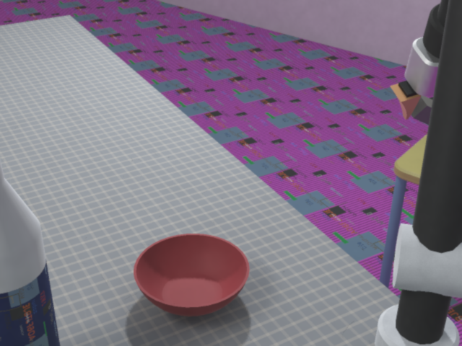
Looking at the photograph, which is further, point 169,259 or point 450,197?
point 169,259

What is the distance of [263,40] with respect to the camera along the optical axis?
3735 millimetres

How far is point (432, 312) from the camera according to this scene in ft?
2.164

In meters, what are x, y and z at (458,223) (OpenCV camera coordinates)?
(0.208, 0.047, 0.618)

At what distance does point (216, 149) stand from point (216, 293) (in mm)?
354

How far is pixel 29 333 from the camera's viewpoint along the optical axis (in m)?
0.602

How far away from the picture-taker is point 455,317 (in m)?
1.864

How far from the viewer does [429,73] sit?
0.798 metres

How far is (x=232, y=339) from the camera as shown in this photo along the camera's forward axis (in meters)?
0.732

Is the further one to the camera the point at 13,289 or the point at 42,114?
the point at 42,114

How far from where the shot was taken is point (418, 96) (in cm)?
84.1

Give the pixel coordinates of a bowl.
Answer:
(191, 273)

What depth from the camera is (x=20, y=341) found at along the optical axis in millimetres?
601

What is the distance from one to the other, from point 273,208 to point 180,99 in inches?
85.22

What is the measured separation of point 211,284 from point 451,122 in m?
0.353

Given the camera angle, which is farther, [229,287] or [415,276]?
[229,287]

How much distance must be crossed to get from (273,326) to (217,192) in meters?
0.280

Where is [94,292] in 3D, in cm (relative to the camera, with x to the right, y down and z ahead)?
(-16.0, 14.0, 79.5)
